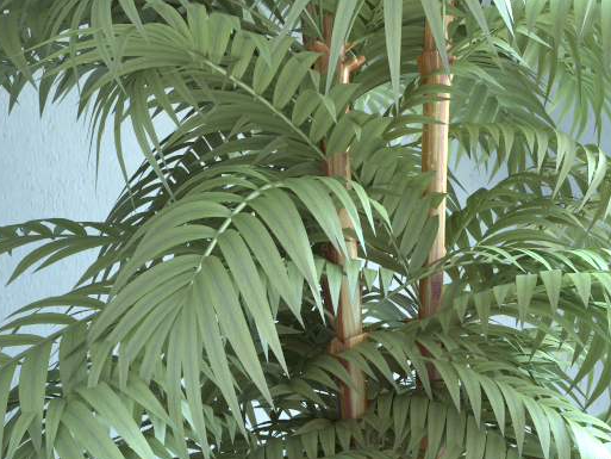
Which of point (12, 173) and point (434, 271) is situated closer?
point (434, 271)

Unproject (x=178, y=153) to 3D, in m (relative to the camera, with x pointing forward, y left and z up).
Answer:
(2.04, 0.24, 0.14)

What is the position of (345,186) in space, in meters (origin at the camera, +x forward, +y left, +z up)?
(0.92, -0.04, 0.04)

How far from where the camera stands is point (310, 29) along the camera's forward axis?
0.97 metres

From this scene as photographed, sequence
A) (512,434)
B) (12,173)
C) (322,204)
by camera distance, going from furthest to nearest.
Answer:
(12,173) > (512,434) > (322,204)

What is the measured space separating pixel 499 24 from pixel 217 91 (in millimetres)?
262

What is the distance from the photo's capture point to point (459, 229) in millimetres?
1072

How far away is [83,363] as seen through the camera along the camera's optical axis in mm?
733

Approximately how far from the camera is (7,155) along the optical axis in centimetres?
191

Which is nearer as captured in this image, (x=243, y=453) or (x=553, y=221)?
(x=243, y=453)

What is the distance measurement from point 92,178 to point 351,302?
1133 mm

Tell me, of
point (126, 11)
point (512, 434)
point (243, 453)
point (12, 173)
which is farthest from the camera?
point (12, 173)

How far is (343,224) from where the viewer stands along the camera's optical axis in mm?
925

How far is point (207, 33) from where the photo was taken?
2.52 ft

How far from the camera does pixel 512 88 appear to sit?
1188mm

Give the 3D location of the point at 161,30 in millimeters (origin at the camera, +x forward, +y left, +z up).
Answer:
(751, 99, 138)

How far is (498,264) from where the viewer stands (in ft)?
3.18

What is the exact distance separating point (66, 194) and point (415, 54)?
1074 mm

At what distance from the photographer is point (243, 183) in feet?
2.62

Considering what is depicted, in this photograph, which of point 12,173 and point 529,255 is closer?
point 529,255

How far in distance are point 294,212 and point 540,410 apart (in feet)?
0.83

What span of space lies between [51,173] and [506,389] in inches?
50.3

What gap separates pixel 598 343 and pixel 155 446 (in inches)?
19.0
